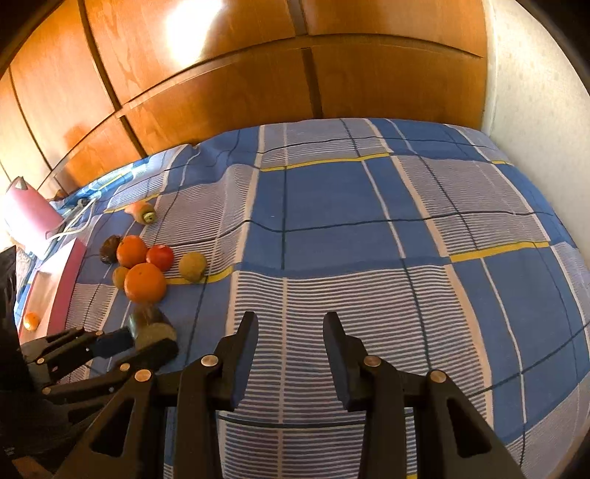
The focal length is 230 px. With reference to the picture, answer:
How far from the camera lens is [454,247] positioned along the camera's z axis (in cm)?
15.7

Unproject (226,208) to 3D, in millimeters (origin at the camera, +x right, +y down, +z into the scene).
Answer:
(-69, -52, 233)

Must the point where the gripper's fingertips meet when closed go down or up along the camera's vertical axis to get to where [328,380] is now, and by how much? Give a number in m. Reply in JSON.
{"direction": "down", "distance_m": 0.036}

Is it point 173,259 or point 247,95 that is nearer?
point 173,259

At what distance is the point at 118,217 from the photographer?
30.0 centimetres

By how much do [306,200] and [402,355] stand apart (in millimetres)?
166

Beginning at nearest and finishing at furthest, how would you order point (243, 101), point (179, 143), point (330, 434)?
point (330, 434) < point (243, 101) < point (179, 143)

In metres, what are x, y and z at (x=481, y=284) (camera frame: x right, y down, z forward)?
(0.152, 0.022, 0.132)

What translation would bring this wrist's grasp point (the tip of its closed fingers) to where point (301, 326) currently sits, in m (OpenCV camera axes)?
(0.006, 0.009, 0.013)

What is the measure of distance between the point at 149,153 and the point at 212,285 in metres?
0.418

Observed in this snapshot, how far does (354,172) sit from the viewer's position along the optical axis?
23.6cm

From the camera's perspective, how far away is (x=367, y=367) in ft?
0.230

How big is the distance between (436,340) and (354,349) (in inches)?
3.20

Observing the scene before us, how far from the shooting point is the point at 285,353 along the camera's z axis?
5.01 inches

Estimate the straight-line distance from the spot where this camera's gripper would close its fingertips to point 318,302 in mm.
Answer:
32

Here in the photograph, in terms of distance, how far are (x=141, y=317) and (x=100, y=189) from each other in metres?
0.542

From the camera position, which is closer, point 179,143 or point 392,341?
point 392,341

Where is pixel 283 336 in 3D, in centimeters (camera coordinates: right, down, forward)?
(-0.4, 4.9, 13.5)

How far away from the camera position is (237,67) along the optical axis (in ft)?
0.908

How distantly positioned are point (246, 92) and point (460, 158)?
0.360 m

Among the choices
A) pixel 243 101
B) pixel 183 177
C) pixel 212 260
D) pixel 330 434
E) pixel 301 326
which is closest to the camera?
pixel 330 434

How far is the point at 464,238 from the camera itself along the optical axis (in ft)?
0.520

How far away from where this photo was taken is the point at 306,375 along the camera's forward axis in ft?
0.391

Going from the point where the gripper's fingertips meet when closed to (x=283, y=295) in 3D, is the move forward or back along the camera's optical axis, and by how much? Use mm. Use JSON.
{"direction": "forward", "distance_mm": 30}

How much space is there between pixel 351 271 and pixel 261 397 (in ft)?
0.353

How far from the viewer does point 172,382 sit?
0.223 feet

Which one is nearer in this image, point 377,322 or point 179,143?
point 377,322
